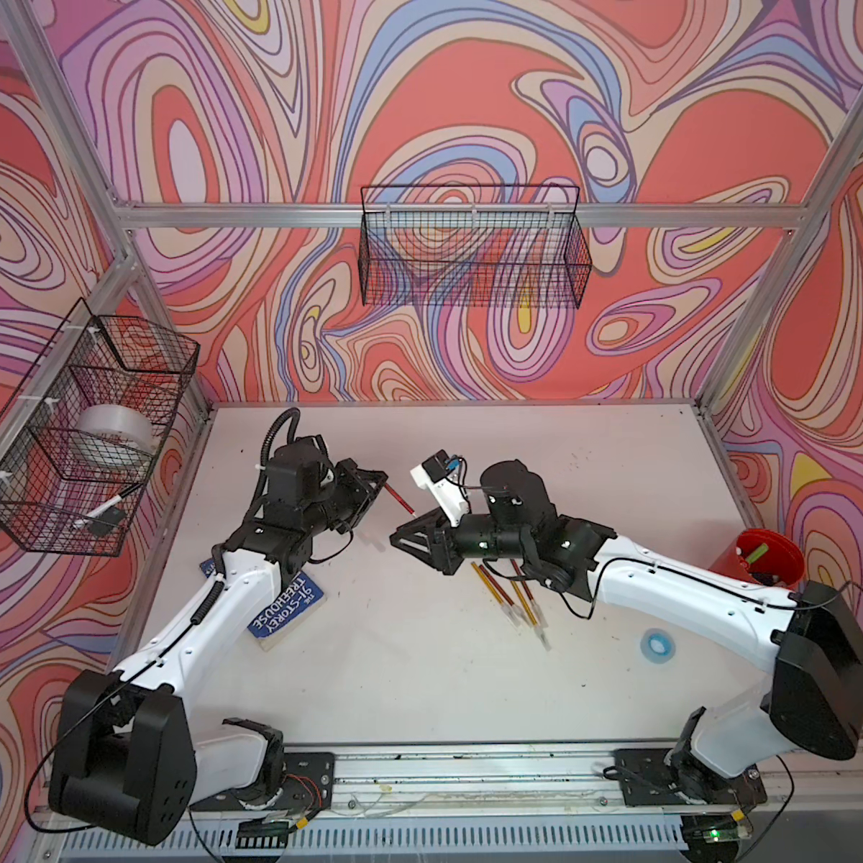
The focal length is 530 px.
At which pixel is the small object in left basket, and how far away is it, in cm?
(103, 519), 73.2 cm
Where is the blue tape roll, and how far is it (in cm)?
(657, 645), 87.3 cm
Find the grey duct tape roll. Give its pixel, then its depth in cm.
(116, 437), 74.1 cm
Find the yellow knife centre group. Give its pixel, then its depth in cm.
(508, 612), 90.3 cm
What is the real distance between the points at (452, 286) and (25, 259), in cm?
68.7
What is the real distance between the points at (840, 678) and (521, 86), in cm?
85.6
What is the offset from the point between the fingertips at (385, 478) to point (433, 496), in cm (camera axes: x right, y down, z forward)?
7.4, 1.5, -16.0
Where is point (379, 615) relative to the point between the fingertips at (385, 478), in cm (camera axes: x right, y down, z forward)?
-1.8, 24.1, 8.5
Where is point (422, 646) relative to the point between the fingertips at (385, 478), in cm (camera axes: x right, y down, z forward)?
5.6, 28.6, 6.3
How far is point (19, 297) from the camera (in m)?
0.711
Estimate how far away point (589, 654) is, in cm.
86.3
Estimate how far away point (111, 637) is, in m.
0.924
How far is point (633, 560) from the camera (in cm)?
53.0
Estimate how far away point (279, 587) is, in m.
0.587
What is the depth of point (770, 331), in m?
1.045
